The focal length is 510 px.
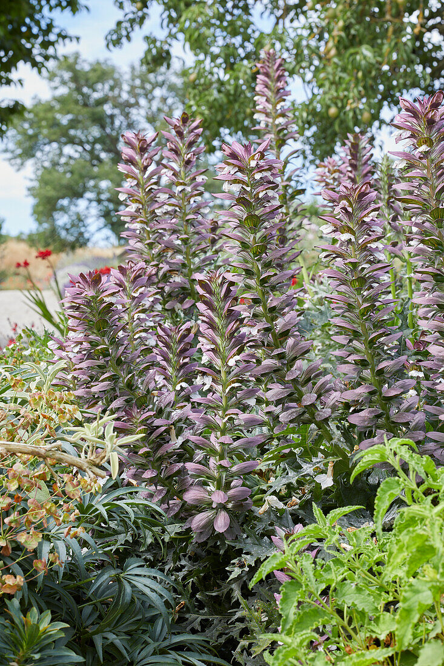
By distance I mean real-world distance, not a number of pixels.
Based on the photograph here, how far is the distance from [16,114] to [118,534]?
12410mm

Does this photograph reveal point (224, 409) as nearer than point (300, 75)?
Yes

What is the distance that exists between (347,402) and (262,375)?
33 cm

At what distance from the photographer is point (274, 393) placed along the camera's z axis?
1543 mm

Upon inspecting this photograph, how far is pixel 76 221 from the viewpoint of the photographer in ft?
83.1

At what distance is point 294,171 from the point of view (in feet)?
9.02

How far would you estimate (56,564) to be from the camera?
1183 mm

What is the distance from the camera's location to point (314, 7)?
20.5 feet

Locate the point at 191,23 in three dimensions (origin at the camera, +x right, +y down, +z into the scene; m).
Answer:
(-0.41, -4.15, 6.83)

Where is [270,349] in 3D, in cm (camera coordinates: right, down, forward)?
(16, 5, 163)

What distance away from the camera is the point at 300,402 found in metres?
1.58

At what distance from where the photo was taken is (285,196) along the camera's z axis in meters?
2.71

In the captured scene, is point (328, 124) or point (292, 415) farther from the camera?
point (328, 124)

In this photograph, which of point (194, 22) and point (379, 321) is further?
point (194, 22)

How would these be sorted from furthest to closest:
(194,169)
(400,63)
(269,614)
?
(400,63) > (194,169) > (269,614)

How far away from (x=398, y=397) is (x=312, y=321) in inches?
43.6

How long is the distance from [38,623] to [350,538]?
691 millimetres

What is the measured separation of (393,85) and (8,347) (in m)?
5.62

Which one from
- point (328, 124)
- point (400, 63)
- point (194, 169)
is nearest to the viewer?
point (194, 169)

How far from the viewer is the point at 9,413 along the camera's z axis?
1.57 meters

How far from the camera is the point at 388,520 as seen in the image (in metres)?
1.44

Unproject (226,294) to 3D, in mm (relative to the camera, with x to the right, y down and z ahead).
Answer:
(13, -115, 1529)

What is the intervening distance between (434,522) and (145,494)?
3.79 ft
